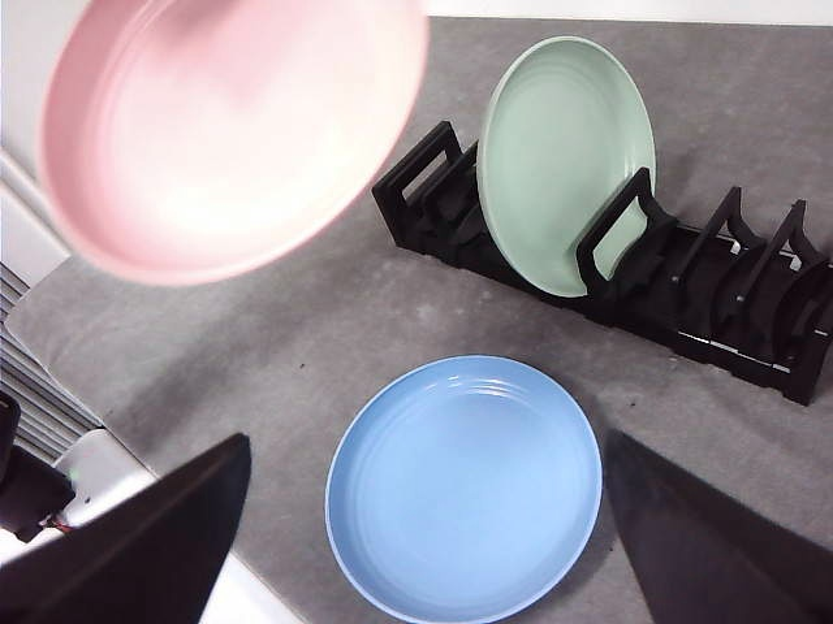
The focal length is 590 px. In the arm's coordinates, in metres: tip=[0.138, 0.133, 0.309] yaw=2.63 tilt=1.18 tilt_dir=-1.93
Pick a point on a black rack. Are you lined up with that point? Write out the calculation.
Black rack: at (729, 326)
Going straight down, the gripper lands: below the picture
Gap right in the picture: about 0.136 m
Gap up in the picture: about 0.228 m
Picture right, in the arm's axes = (cos(yaw), sin(yaw)) = (cos(2.63), sin(2.63)) = (-0.872, 0.490)
Picture up, in the arm's axes = (-sin(yaw), cos(yaw)) = (-0.490, -0.872)
Move = gap right * picture right + gap up * picture up = 0.136 * (-0.872, 0.490) + 0.228 * (-0.490, -0.872) = (-0.230, -0.132) m
New position = tip + move = (0.138, 0.133) + (-0.230, -0.132) = (-0.092, 0.001) m
Distance to move = sqrt((-0.230)^2 + (-0.132)^2) = 0.265 m
Lined up (within 0.02 m)? 0.265 >= 0.02, so no
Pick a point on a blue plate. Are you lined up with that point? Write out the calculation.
Blue plate: at (462, 482)
Going straight down, the gripper lands: below the picture
Gap right in the picture: about -0.071 m
Gap up in the picture: about 0.146 m
Picture right, in the arm's axes = (cos(yaw), sin(yaw)) = (cos(2.63), sin(2.63)) = (-0.872, 0.490)
Picture up, in the arm's axes = (-sin(yaw), cos(yaw)) = (-0.490, -0.872)
Move = gap right * picture right + gap up * picture up = -0.071 * (-0.872, 0.490) + 0.146 * (-0.490, -0.872) = (-0.010, -0.162) m
New position = tip + move = (0.138, 0.133) + (-0.010, -0.162) = (0.128, -0.029) m
Distance to move = sqrt((-0.010)^2 + (-0.162)^2) = 0.162 m
Lined up (within 0.02 m)? 0.162 >= 0.02, so no
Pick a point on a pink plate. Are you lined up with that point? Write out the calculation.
Pink plate: at (223, 130)
Going straight down, the gripper lands: below the picture
Gap right in the picture: about -0.124 m
Gap up in the picture: about 0.230 m
Picture right, in the arm's axes = (cos(yaw), sin(yaw)) = (cos(2.63), sin(2.63)) = (-0.872, 0.490)
Picture up, in the arm's axes = (-sin(yaw), cos(yaw)) = (-0.490, -0.872)
Move = gap right * picture right + gap up * picture up = -0.124 * (-0.872, 0.490) + 0.230 * (-0.490, -0.872) = (-0.005, -0.261) m
New position = tip + move = (0.138, 0.133) + (-0.005, -0.261) = (0.133, -0.128) m
Distance to move = sqrt((-0.005)^2 + (-0.261)^2) = 0.261 m
Lined up (within 0.02 m)? 0.261 >= 0.02, so no
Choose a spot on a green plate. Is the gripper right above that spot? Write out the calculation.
Green plate: at (566, 156)
Going straight down, the gripper lands: below the picture
Gap right in the picture: about 0.056 m
Gap up in the picture: about 0.363 m
Picture right, in the arm's axes = (cos(yaw), sin(yaw)) = (cos(2.63), sin(2.63)) = (-0.872, 0.490)
Picture up, in the arm's axes = (-sin(yaw), cos(yaw)) = (-0.490, -0.872)
Move = gap right * picture right + gap up * picture up = 0.056 * (-0.872, 0.490) + 0.363 * (-0.490, -0.872) = (-0.227, -0.289) m
New position = tip + move = (0.138, 0.133) + (-0.227, -0.289) = (-0.089, -0.156) m
Distance to move = sqrt((-0.227)^2 + (-0.289)^2) = 0.367 m
Lined up (within 0.02 m)? 0.367 >= 0.02, so no
